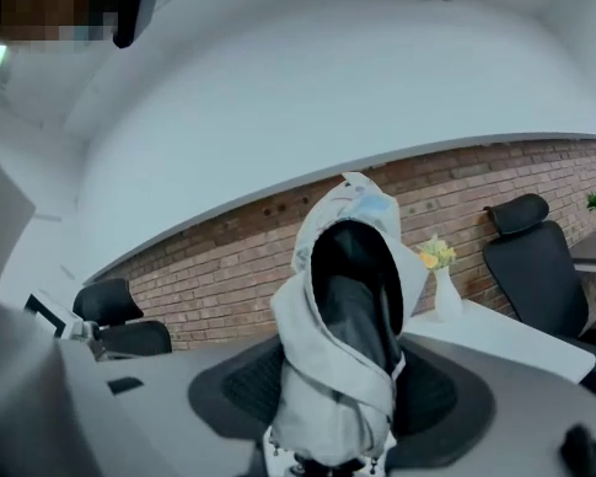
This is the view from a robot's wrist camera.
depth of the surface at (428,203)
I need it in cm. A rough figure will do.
Approximately 69 cm.
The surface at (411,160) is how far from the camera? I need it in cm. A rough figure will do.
Roughly 72 cm from the viewpoint.
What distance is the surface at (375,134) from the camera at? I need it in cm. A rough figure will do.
It's about 65 cm away.
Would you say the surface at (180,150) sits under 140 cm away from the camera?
yes
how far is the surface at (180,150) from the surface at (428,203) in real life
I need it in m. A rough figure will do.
About 1.33 m.
